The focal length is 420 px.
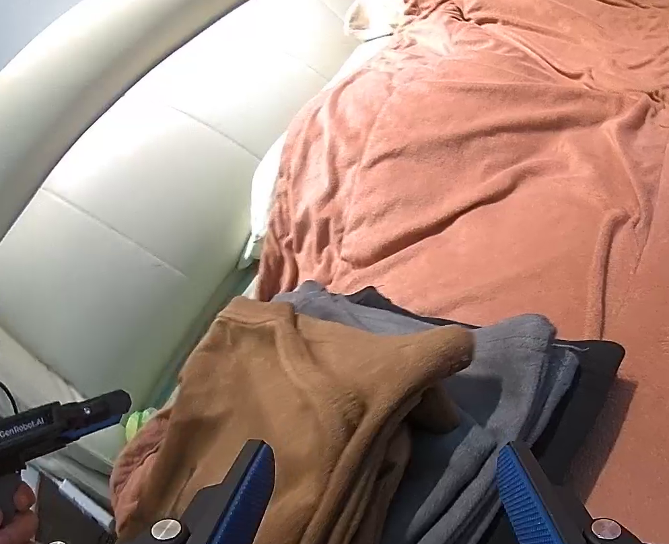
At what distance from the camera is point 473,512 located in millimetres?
127

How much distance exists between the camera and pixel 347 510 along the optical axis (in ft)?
0.433

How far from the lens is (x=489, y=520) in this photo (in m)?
0.126

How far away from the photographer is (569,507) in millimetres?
71

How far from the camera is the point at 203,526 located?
71 mm

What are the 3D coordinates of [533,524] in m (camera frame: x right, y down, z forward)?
(0.043, 0.055, 0.075)

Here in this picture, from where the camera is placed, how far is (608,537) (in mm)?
58

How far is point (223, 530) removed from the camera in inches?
2.84

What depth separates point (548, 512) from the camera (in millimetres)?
71

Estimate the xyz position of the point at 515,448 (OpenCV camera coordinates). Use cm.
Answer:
(4.8, 4.6, 9.9)

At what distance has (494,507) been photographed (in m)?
0.126
